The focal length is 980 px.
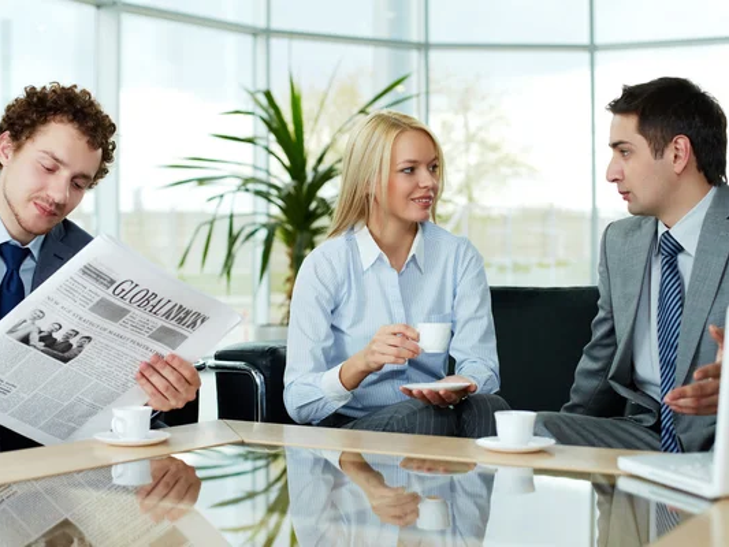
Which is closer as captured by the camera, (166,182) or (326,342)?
(326,342)

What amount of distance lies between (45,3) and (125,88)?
0.68m

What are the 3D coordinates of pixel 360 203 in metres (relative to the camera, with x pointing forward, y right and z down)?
(2.63, -0.01, -0.19)

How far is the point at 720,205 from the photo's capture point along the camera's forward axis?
2.33m

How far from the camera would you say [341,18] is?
6.95 meters

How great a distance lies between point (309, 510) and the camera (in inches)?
47.2

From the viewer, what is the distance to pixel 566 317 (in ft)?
9.36

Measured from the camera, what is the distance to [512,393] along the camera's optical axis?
2867 millimetres

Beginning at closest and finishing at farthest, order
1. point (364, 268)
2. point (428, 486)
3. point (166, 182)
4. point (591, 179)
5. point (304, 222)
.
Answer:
point (428, 486), point (364, 268), point (304, 222), point (166, 182), point (591, 179)

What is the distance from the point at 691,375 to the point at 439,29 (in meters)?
5.37

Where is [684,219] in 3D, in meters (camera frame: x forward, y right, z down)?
(2.43, 0.79, -0.13)

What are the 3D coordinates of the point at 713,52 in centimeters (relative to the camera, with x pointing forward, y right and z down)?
(707, 250, -158)

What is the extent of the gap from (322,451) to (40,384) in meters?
0.55

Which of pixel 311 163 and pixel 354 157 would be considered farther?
pixel 311 163

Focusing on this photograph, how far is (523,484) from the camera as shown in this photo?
138 centimetres

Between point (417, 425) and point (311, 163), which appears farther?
point (311, 163)

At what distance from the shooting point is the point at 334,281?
2474 millimetres

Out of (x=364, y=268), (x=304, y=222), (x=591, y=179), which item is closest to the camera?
(x=364, y=268)

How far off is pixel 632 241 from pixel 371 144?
72 cm

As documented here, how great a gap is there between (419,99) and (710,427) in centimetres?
527

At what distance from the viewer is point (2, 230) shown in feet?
7.05

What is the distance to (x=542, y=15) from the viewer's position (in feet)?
23.6

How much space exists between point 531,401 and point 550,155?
4.63m
